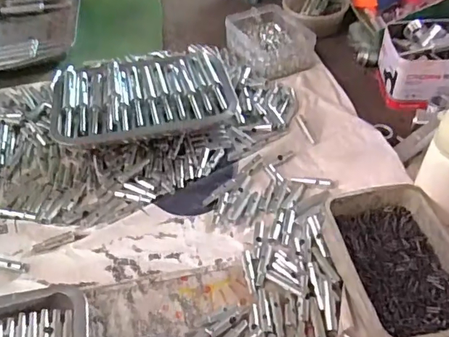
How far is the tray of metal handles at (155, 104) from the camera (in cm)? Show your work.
Edges: (50, 113), (233, 85)
Actual size ~ 27.5 cm
Size in pixels = sqrt((233 - 50)**2 + (113 - 85)**2) = 185 px
Focal length ~ 460 px
Depth = focal length * actual size / size in pixels = 460 * 27.5 / 185 = 68.4 cm
